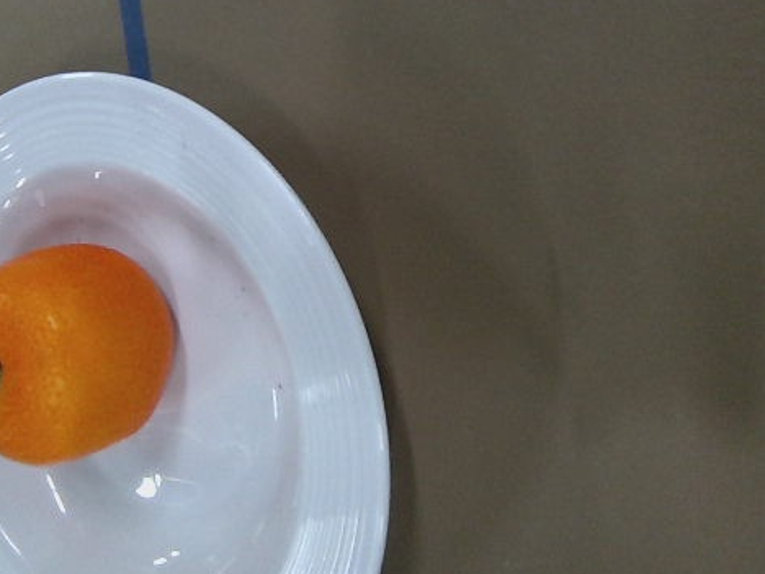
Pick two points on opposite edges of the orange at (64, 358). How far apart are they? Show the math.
Real size ≈ 6.9 cm
Edges: (14, 258), (108, 445)
Size in the image = √((108 − 14)² + (445 − 258)²) = 209 px
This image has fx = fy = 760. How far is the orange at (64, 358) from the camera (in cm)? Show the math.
Distance from the camera = focal length × real size ÷ size in the image = 760 × 6.9 ÷ 209 = 25.1 cm
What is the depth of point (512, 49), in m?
0.21
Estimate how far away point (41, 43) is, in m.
0.30
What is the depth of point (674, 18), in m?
0.19
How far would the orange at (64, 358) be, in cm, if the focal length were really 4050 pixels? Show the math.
Distance from the camera = focal length × real size ÷ size in the image = 4050 × 6.9 ÷ 209 = 133.7 cm
